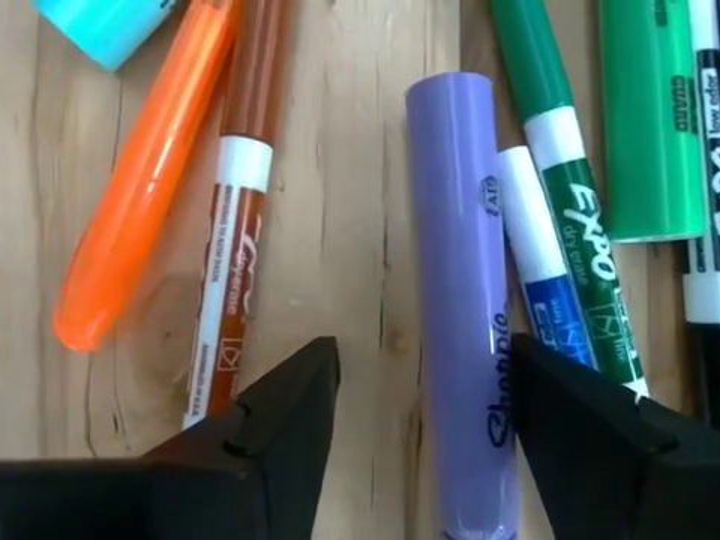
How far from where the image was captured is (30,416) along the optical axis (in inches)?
4.19

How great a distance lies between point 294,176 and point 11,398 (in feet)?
0.254

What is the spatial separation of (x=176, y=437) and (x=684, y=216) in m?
0.099

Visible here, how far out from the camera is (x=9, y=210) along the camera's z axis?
10.7 cm

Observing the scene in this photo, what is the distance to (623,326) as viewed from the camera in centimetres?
9.8

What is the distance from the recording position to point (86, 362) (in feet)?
0.349

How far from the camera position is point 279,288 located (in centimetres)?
10.6

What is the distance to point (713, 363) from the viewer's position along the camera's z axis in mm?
101

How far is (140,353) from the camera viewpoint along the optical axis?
0.106 m

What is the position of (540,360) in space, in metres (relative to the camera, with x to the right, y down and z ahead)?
(0.033, 0.017, 0.087)

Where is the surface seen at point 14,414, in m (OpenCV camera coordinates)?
(-0.074, 0.031, 0.106)

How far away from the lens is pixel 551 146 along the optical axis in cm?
9.9

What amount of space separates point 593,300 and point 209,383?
0.265 ft

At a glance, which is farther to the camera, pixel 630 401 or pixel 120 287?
pixel 120 287

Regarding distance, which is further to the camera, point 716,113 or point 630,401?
point 716,113

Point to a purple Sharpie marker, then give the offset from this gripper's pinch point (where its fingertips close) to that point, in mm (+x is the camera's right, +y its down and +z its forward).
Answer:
(461, 285), offset (4, -16, -17)

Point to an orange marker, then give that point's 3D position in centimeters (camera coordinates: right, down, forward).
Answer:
(138, 195), at (-4.4, -1.5, 9.8)

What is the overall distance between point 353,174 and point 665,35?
6.9 centimetres

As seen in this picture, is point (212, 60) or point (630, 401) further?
point (212, 60)
